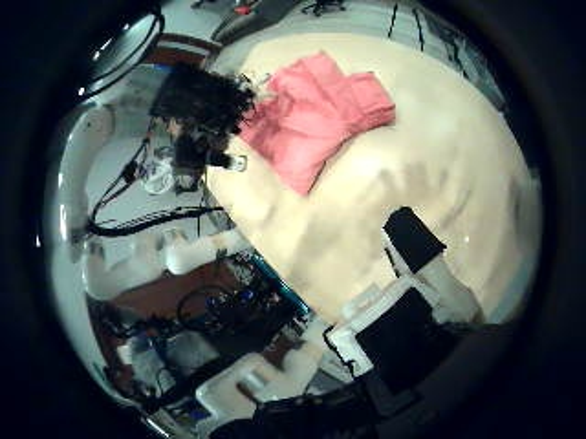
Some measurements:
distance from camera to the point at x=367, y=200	25.4 cm
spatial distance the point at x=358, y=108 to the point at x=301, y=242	33.1 cm
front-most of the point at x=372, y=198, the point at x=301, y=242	the point at x=372, y=198
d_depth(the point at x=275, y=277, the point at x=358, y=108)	30.4 cm
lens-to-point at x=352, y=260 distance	28.6 cm
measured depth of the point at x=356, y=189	26.4 cm
